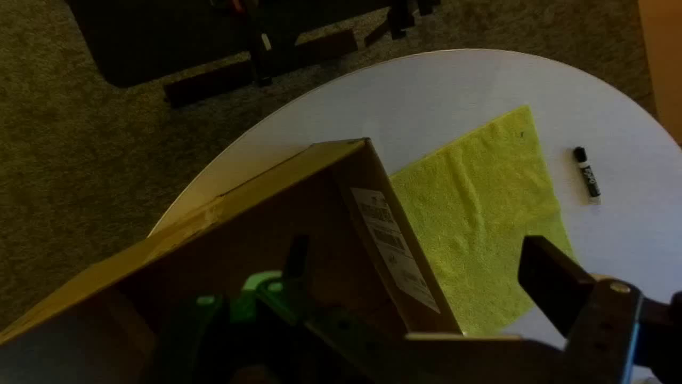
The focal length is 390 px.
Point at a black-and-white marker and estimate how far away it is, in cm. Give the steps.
Location: (587, 173)
Edge pixels: (577, 146), (596, 200)
Size in the image = sqrt((596 - 577)^2 + (200 - 146)^2) = 57 px
Actual size ≈ 11.4 cm
Distance from the camera = focal length * actual size / size in the image = 390 * 11.4 / 57 = 78.0 cm
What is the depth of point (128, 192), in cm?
125.7
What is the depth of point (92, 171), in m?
1.231
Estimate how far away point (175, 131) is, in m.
1.270
